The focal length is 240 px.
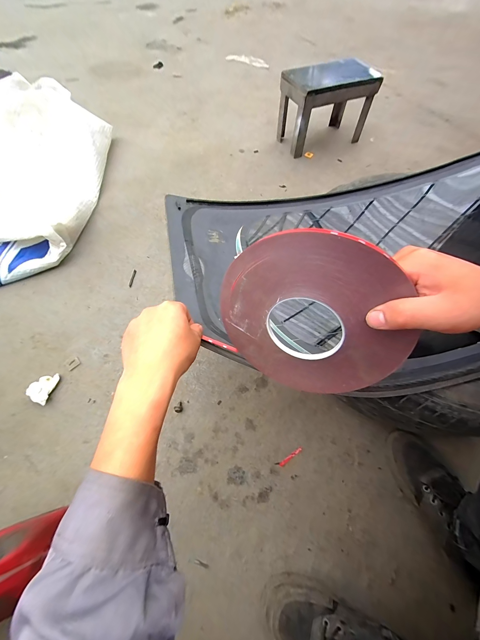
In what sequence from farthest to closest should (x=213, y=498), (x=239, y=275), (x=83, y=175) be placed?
(x=83, y=175)
(x=213, y=498)
(x=239, y=275)

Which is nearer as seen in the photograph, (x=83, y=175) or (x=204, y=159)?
(x=83, y=175)

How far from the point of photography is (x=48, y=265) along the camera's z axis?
715 mm

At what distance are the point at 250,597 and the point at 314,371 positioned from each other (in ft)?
1.468

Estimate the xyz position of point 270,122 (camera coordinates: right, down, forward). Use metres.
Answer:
(0.137, -0.887, 1.065)

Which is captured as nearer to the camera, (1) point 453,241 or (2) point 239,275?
(2) point 239,275

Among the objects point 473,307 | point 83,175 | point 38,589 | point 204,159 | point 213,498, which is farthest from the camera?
point 204,159

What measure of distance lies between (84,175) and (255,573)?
3.894ft

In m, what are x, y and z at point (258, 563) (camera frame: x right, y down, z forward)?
(0.034, 0.442, 0.431)

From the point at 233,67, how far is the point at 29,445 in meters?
1.979

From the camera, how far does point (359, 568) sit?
43.1 cm

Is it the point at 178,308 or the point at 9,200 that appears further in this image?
the point at 9,200

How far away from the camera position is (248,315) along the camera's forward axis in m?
0.270

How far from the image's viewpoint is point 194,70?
1340 millimetres

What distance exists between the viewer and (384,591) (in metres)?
0.416

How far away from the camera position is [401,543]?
0.449m

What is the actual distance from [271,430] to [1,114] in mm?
1249

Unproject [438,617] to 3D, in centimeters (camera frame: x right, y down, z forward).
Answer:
(33.5, 50.2, 40.1)

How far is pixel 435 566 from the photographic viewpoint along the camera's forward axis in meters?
0.434

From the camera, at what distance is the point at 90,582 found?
0.141 m

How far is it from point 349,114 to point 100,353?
1.303 meters

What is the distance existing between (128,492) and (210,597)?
1.456 ft

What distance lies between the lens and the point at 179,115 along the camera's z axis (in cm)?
115.4
